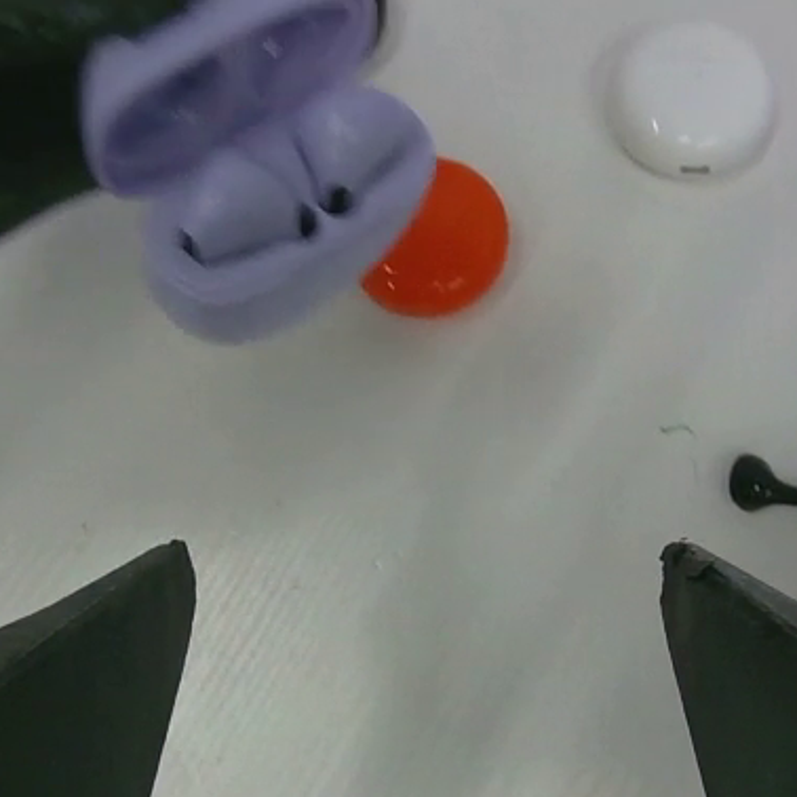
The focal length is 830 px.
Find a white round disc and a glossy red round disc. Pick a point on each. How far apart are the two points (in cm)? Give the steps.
White round disc: at (690, 95), depth ≈ 24.4 cm
Glossy red round disc: at (448, 243), depth ≈ 23.7 cm
Difference in the image plane ≈ 8.6 cm
Depth difference = 24.4 - 23.7 = 0.7 cm
Total distance = √(difference in the image plane² + depth difference²) = √(8.6² + 0.7²) = 8.6 cm
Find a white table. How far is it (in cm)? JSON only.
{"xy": [458, 654], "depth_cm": 23.4}
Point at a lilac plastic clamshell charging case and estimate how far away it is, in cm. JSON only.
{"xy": [258, 190], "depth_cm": 10.5}
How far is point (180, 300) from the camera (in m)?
0.111
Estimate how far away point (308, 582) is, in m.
0.238
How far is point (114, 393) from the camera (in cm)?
25.1
